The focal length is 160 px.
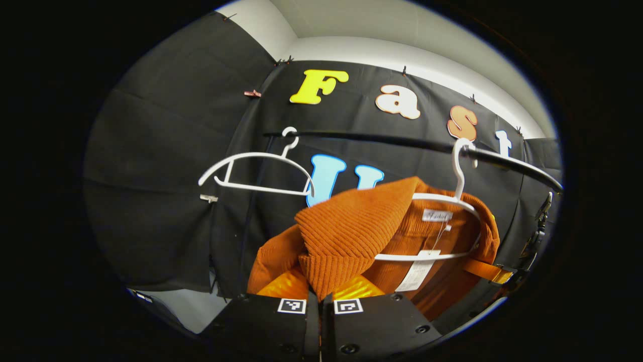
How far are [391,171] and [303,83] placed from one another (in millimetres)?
773

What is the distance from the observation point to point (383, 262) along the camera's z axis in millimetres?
166

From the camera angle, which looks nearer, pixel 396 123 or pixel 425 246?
pixel 425 246

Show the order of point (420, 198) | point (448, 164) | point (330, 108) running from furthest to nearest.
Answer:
point (330, 108)
point (448, 164)
point (420, 198)

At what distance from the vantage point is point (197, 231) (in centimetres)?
68.7

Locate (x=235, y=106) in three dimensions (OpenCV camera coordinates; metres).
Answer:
(-0.525, -0.536, 0.781)

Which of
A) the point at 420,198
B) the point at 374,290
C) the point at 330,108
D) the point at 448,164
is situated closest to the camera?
the point at 374,290

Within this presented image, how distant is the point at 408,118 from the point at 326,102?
425 millimetres

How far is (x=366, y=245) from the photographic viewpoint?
0.099 meters

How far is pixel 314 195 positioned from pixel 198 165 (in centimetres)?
64.8

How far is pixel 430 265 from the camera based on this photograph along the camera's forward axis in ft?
0.529

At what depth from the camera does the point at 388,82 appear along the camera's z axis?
683mm

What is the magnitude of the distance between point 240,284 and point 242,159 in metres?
0.876

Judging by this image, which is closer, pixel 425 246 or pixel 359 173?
pixel 425 246

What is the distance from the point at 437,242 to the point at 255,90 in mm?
1240

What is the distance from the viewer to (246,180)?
2.627 feet

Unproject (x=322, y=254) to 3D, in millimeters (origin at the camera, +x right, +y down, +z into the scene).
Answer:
(1, 53, 95)

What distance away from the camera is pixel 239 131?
2.730ft

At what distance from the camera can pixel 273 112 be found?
81.4cm

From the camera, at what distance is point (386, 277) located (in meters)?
0.165

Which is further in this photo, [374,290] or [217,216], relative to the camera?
[217,216]

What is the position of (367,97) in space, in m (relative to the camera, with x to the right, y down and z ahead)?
(0.238, -0.501, 0.695)

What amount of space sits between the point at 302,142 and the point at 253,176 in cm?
33.0
